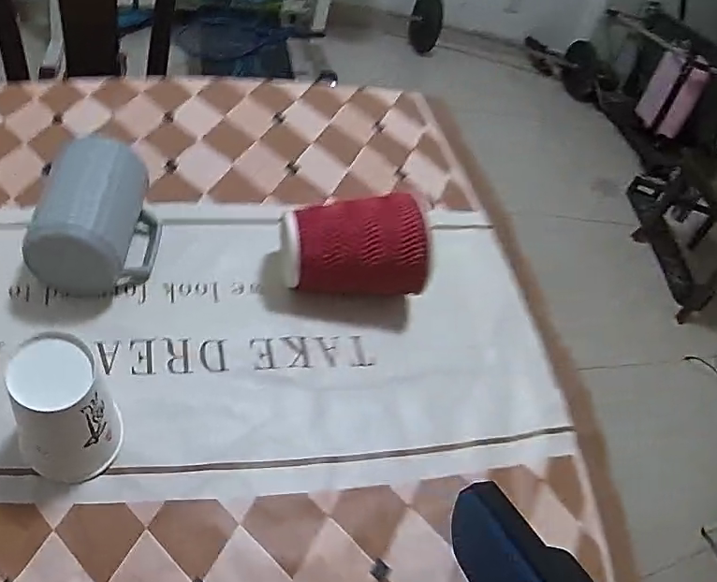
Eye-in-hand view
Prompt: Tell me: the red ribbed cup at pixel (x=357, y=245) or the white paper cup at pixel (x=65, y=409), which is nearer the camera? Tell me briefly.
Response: the white paper cup

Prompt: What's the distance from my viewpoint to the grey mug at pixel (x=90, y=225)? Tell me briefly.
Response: Maybe 35.4 centimeters.

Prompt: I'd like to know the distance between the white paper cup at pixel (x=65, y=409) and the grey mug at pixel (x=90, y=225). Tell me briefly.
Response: Roughly 14.4 centimeters in a straight line.

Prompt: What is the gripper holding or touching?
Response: The gripper does not appear to be holding anything.

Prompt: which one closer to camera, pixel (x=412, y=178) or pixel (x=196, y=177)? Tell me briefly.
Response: Going with pixel (x=196, y=177).

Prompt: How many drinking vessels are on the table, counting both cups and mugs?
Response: Three.

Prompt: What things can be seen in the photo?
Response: There is a table with a patterned cover, a grey mug, a white cup and a red ribbed cup, with weights and other gym equipment on the floor behind.

